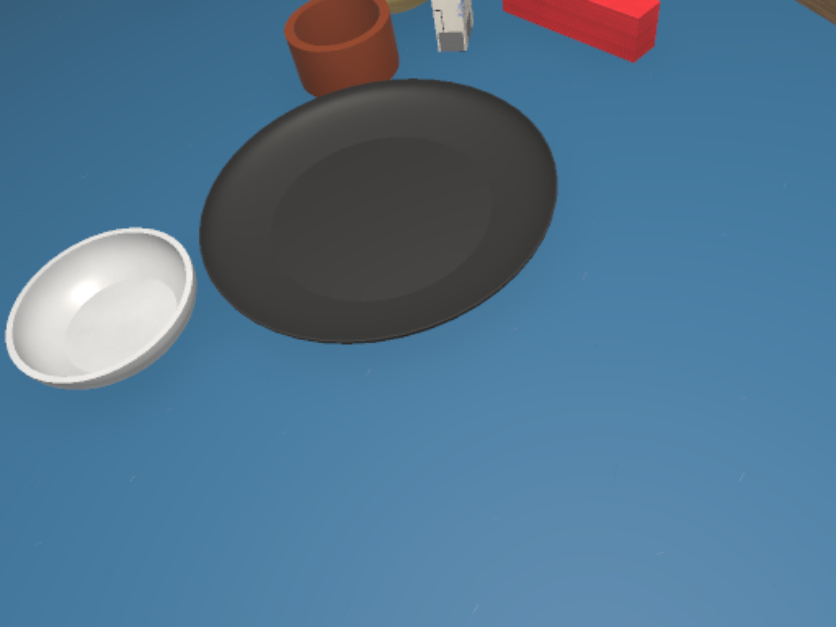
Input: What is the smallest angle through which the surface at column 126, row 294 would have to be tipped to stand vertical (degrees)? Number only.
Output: 90
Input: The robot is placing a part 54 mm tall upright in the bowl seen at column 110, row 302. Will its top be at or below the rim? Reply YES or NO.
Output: NO.
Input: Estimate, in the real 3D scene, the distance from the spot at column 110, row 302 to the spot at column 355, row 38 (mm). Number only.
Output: 335
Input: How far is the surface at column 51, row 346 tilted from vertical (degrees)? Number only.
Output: 53
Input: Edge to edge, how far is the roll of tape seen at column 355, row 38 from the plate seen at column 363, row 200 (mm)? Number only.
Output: 17
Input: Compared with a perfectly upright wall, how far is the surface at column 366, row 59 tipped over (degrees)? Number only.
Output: 0
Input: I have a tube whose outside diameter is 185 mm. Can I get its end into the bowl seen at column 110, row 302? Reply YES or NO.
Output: NO.
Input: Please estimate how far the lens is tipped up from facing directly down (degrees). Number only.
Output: 37
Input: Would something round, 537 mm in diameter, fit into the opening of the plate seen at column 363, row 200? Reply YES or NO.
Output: NO.
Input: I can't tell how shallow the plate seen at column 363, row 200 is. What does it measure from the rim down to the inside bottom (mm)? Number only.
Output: 21
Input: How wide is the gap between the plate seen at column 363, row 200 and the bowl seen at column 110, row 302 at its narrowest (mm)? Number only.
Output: 7
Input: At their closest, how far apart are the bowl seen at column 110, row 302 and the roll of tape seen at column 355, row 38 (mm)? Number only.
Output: 201
